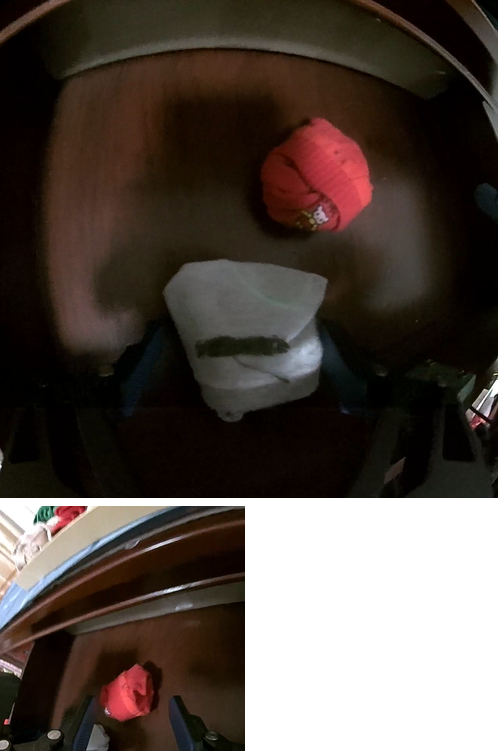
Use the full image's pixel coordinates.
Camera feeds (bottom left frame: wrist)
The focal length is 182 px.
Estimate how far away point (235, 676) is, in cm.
17.2
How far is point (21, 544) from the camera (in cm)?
18.2
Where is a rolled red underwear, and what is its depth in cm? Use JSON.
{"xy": [128, 698], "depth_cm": 20.1}
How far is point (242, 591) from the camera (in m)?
0.186
